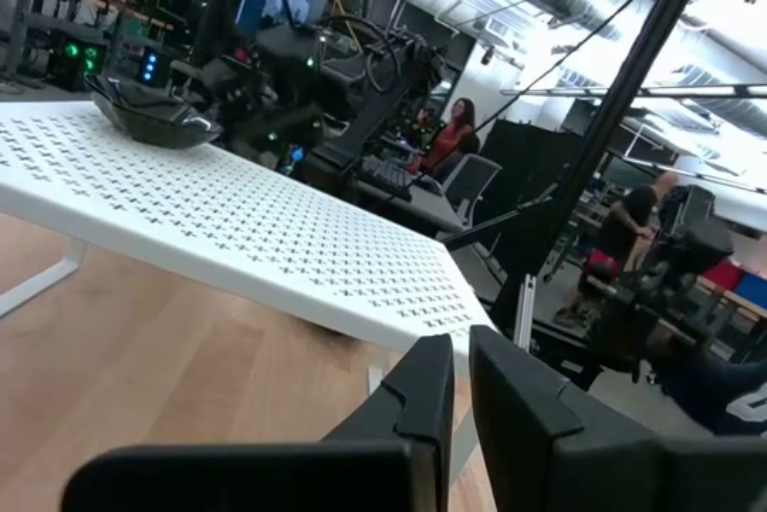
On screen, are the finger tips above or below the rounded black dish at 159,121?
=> below
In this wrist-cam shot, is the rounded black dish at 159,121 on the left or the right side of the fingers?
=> left
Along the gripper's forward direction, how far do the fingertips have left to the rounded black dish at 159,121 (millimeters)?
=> 233
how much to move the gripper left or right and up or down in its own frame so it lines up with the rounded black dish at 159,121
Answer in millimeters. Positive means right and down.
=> -186, -38
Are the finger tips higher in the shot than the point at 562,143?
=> no
